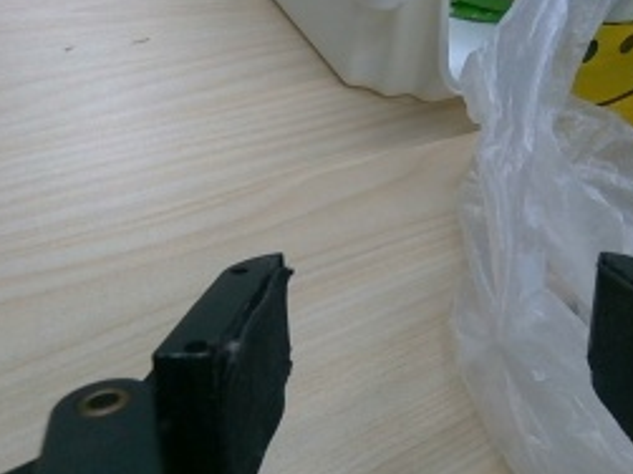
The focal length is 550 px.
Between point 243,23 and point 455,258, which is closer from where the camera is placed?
point 455,258

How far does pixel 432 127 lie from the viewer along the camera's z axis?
272mm

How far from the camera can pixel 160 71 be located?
28.4 centimetres

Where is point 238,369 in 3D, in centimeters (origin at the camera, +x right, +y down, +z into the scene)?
(-1.0, 1.7, 7.4)

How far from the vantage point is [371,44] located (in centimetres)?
25.7

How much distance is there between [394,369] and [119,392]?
0.125 metres

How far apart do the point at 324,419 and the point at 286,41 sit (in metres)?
0.219

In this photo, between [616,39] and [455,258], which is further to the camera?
[616,39]

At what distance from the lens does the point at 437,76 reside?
261 mm

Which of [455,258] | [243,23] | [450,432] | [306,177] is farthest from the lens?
[243,23]

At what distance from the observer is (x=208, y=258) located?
20.9 cm

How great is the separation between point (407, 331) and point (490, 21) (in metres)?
0.230

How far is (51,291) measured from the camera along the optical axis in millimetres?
196

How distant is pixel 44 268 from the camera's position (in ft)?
0.660

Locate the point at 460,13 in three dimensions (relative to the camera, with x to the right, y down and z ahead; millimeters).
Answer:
(89, -138, 331)

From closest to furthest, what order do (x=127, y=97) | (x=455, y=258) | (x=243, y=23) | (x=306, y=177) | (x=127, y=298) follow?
(x=127, y=298), (x=455, y=258), (x=306, y=177), (x=127, y=97), (x=243, y=23)

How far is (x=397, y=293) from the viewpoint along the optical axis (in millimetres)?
203

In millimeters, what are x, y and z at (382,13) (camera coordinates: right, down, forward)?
(29, -98, 241)

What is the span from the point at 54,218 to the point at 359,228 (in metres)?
0.113

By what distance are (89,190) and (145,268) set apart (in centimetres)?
4.5

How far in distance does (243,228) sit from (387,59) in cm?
11.0

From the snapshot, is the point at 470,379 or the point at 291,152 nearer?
the point at 470,379

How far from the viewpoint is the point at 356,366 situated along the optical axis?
0.182 m
